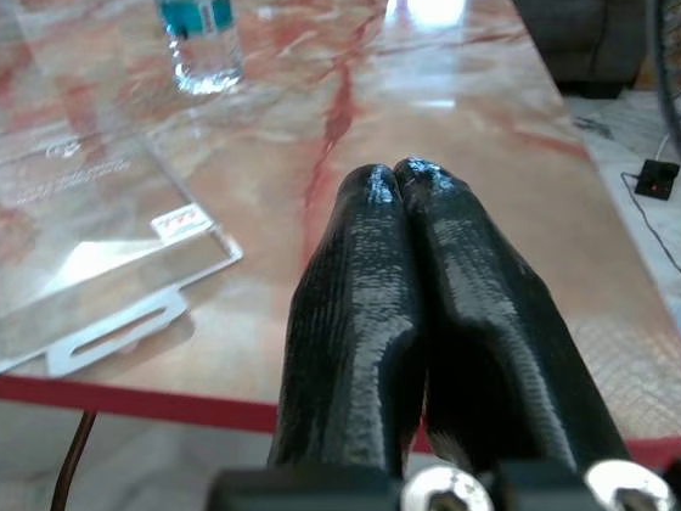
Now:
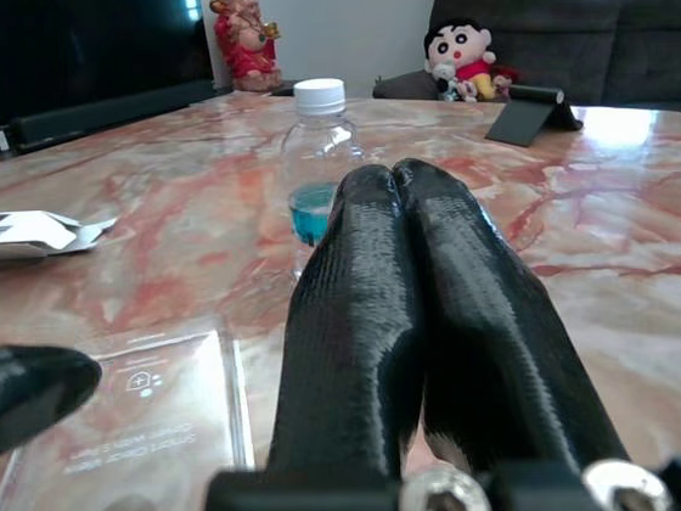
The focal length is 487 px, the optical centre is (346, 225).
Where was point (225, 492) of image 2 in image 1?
on the gripper
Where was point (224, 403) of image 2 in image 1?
[142, 162]
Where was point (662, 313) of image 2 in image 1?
[470, 63]
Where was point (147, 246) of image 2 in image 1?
[5, 92]
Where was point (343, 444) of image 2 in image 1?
on the gripper
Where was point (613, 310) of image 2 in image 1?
[437, 67]
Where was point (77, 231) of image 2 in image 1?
out of view
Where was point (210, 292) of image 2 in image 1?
[94, 108]
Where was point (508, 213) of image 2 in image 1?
[350, 26]
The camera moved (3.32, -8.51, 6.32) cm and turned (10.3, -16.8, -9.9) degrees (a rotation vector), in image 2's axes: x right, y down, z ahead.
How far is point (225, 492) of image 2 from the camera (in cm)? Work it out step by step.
In image 1: it moves with the camera, so can't triangulate
Estimated depth ≈ 4.9 cm
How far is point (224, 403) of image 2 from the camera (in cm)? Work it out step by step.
In image 1: (142, 162)
Lens distortion: small
With the camera's turn undone = (142, 162) rotated by (-10.3, 16.8, 9.9) degrees = (302, 232)
Shift in y = 232 - 403 = -171 px
Pixels from centre = 232 - 225 = 7 px
Depth = (focal length · move down - pixels from centre · move ahead) / shift = (487 · (-8.51) - 7 · 6.32) / (-171) = (-4144.37 - 44.24) / (-171) = -4188.61 / (-171) = 24.5 cm
